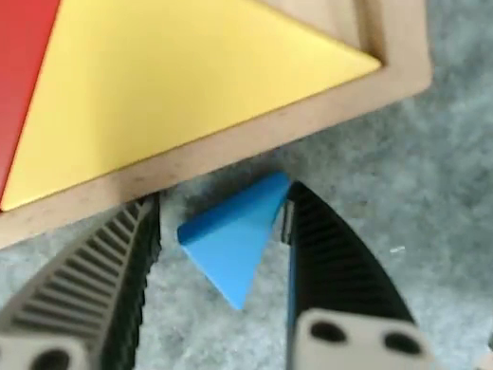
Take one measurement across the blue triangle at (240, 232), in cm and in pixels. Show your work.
Real span ≈ 2.1 cm
Opposite edges: (197, 216), (266, 243)
Span in the image = √((266 - 197)² + (243 - 216)²) = 74 px
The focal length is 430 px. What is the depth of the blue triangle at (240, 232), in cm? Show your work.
Distance = focal length · real span / span in the image = 430 · 2.1 / 74 = 12.2 cm
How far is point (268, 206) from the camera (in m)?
0.12
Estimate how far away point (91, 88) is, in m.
0.10
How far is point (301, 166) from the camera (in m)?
0.12
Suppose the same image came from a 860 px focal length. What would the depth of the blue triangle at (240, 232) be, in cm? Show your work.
Distance = focal length · real span / span in the image = 860 · 2.1 / 74 = 24.4 cm
